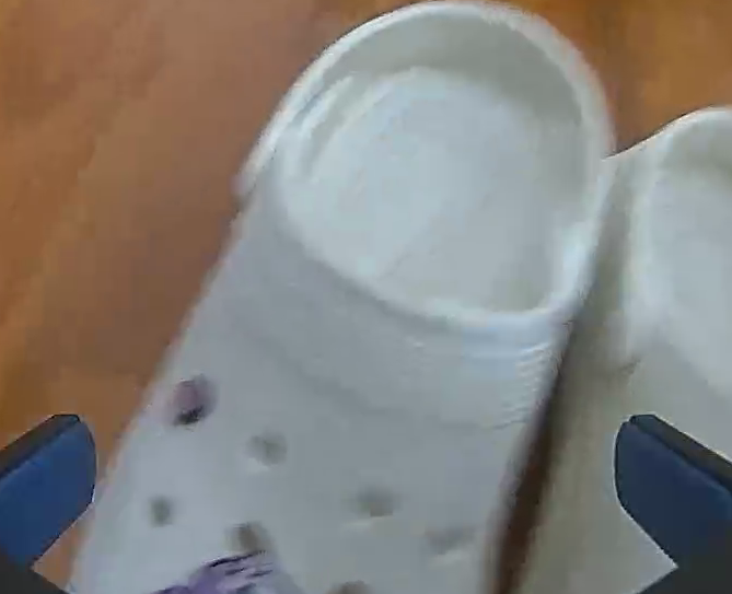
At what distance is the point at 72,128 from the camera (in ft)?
0.973

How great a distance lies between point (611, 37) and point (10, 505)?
344 mm

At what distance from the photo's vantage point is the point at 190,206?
11.44 inches

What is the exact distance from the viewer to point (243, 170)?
30.1 cm

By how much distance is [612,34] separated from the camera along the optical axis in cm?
36.5

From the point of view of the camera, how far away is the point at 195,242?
28.5 cm

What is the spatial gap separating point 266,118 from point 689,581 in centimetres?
26.9

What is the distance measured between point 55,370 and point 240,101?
0.130 meters

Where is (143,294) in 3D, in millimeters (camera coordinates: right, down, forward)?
(-76, 0, 273)

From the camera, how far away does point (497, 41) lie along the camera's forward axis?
0.706 ft

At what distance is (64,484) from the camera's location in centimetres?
12.0

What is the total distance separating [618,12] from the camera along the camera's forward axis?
0.374 metres

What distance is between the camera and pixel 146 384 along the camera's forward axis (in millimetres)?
258

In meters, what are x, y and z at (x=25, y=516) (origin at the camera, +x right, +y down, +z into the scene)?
(-0.049, 0.032, 0.108)

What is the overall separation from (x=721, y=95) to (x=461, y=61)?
0.202m

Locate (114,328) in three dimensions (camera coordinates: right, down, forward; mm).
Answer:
(-84, 11, 265)
